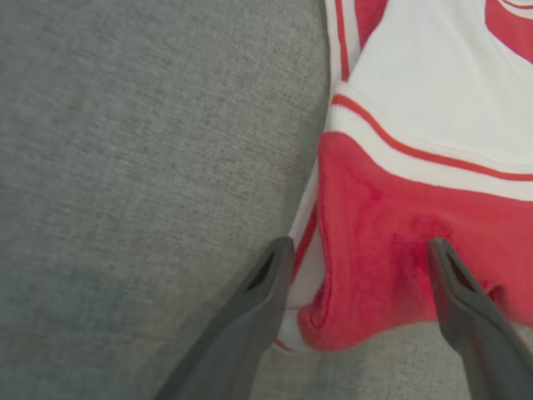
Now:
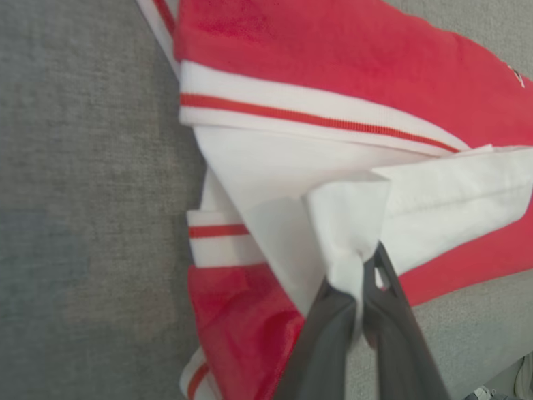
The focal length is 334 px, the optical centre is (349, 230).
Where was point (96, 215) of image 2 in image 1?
out of view
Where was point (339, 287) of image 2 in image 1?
moved
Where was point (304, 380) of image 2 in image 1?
on the gripper
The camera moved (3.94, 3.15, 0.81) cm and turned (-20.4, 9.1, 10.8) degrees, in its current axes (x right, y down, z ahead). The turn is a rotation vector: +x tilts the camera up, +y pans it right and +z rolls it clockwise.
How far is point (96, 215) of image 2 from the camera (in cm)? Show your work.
Same point in image 1: out of view, so can't triangulate
Estimated depth: about 9.8 cm
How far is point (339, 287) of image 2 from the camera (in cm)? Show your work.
Same point in image 1: it moved, so can't triangulate
Estimated depth: about 8.3 cm
